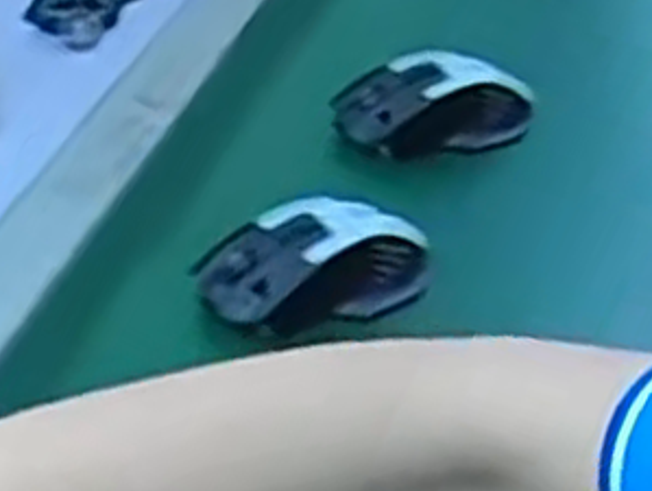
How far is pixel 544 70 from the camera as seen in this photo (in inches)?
65.25

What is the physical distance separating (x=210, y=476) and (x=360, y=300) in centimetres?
31.4

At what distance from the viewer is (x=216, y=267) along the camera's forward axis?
2.304ft

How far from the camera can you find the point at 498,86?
0.817 meters

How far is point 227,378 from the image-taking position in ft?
1.328

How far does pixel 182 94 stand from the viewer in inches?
35.49

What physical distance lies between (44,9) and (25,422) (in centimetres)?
62.0

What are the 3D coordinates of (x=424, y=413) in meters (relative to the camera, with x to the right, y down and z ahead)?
(0.025, 0.043, 0.391)

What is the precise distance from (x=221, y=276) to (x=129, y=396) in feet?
0.955

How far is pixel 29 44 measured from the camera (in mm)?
962

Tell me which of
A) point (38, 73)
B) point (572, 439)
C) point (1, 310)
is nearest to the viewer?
point (572, 439)

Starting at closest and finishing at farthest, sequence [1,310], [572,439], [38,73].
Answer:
[572,439] < [1,310] < [38,73]

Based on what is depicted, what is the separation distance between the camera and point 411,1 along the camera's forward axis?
1576 millimetres

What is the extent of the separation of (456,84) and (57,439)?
455mm

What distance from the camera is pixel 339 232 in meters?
0.699

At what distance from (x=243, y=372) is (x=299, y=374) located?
15mm

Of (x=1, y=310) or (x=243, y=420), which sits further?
(x=1, y=310)

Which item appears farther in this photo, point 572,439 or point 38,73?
point 38,73

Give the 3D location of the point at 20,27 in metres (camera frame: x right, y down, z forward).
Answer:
(-0.202, -0.144, 0.975)

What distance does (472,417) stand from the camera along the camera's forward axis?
0.389 metres

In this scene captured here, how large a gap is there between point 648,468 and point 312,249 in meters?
0.360

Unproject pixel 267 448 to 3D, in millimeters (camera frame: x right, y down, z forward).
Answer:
(-15, 53, 391)
